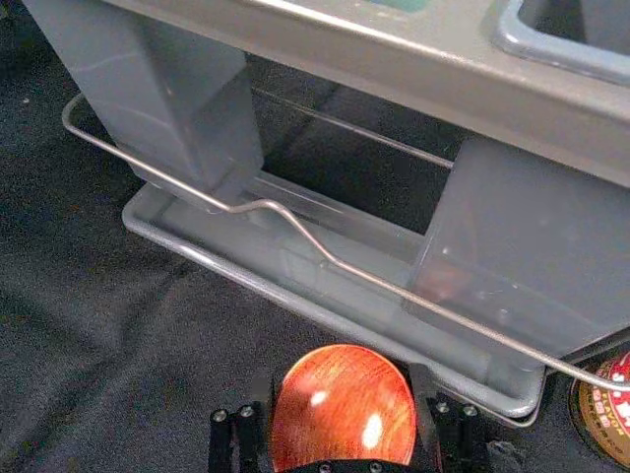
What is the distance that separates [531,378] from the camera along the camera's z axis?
0.586 ft

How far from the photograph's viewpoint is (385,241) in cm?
22.5

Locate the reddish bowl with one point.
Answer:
[342, 409]

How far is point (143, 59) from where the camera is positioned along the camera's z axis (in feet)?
0.374

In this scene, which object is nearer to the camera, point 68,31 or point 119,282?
point 68,31

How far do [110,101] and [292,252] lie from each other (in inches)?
4.47

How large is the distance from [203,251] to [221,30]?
14.5 centimetres

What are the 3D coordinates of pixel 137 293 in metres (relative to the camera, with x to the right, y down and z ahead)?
(-0.098, 0.031, 0.214)

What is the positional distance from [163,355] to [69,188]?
0.434 ft

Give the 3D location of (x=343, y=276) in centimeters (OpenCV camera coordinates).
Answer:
(1.6, 2.1, 21.1)

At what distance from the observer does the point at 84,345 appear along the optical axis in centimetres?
20.1

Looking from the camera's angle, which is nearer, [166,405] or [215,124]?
[215,124]

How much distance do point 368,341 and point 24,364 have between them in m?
0.176

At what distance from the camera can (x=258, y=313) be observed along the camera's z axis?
208 mm

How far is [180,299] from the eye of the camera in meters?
0.212

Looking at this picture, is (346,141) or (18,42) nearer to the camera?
(346,141)

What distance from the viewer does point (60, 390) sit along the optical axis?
0.626 feet

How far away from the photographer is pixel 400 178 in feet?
0.845
